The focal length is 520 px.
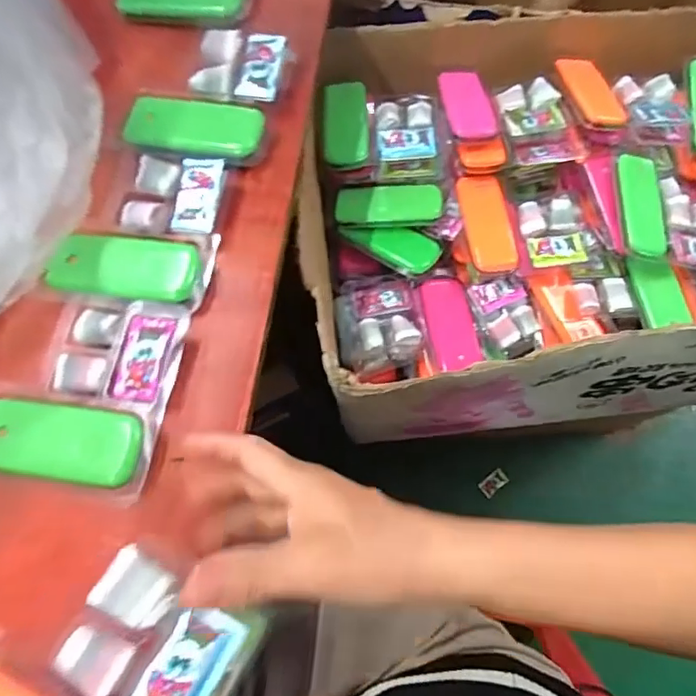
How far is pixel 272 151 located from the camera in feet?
1.31

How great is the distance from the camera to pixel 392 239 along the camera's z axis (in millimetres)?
521

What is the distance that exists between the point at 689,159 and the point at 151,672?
624mm

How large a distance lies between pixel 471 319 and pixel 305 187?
194 millimetres

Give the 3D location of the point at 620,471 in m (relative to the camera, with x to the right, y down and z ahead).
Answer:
(0.514, 0.232, 0.942)

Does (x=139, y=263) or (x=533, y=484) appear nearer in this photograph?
(x=139, y=263)

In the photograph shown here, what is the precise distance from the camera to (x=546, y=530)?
26.4 cm

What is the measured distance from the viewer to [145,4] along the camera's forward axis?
1.420ft

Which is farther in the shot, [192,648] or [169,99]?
[169,99]

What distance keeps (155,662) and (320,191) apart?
406 millimetres

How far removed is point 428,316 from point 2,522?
35.0 centimetres

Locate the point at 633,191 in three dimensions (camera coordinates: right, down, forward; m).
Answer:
(0.275, -0.151, 0.477)

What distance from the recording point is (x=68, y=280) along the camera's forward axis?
38.2 centimetres

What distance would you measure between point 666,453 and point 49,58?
3.535 ft

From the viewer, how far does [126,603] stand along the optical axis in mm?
243

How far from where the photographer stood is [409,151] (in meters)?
0.49

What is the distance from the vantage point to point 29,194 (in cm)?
34.1

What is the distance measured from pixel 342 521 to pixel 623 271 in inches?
16.11

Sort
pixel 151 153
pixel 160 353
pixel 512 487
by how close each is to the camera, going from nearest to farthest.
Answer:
pixel 160 353, pixel 151 153, pixel 512 487

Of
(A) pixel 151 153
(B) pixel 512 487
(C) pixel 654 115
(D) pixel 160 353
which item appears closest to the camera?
(D) pixel 160 353

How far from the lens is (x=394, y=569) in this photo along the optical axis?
9.33 inches

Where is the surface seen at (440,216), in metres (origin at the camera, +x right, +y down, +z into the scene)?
(0.091, -0.129, 0.500)

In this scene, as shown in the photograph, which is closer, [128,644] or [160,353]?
[128,644]
